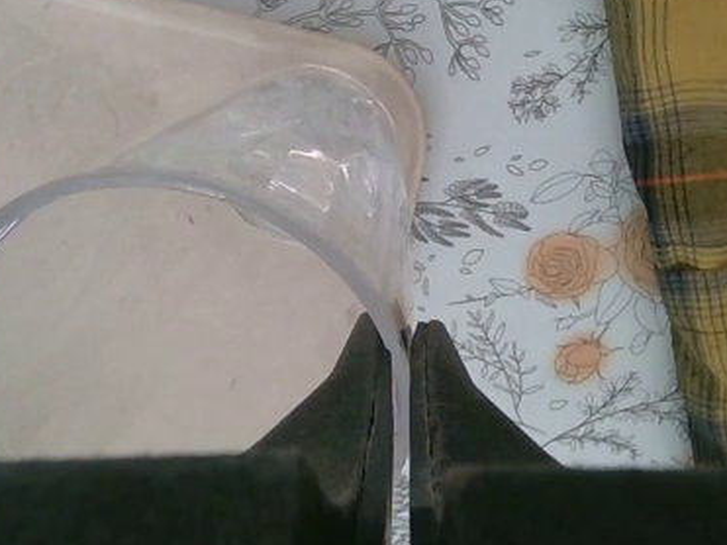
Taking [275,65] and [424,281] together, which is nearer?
[275,65]

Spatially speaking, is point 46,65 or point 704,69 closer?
point 704,69

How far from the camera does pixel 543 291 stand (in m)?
0.293

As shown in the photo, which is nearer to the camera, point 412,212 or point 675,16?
point 675,16

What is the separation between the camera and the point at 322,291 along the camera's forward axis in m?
0.295

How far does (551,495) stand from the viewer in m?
0.035

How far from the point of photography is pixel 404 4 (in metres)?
0.267

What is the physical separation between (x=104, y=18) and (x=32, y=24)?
2.6 centimetres

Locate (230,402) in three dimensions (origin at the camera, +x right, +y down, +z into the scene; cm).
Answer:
(-5.2, 5.1, 31.3)

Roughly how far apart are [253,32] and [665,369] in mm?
201

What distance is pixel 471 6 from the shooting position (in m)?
0.265

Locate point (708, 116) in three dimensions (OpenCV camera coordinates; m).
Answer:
(0.113, -0.051, 0.242)

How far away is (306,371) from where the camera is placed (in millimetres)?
306

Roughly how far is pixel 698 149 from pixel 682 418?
11.6 centimetres

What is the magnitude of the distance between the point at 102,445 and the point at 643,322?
0.714 feet

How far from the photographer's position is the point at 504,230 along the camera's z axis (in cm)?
28.7

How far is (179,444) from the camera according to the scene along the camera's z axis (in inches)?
12.56

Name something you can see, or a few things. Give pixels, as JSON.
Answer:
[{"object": "clear glass", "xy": [277, 159]}]
